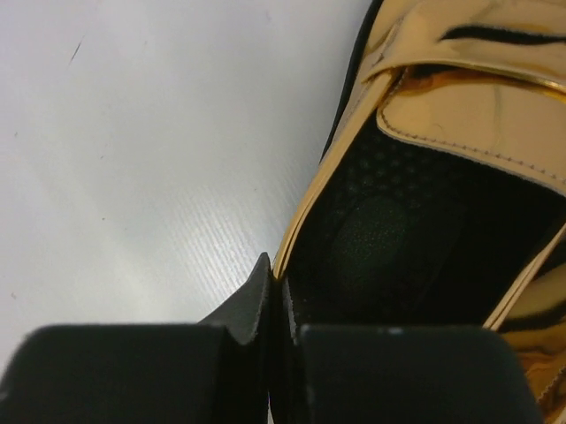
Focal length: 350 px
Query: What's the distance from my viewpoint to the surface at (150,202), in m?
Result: 0.207 m
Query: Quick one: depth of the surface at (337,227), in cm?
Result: 18.1 cm
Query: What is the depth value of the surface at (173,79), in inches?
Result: 7.6 in
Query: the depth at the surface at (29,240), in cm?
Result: 22.0 cm
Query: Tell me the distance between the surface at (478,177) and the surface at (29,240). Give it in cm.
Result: 27.0 cm
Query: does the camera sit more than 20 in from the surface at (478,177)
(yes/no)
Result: No
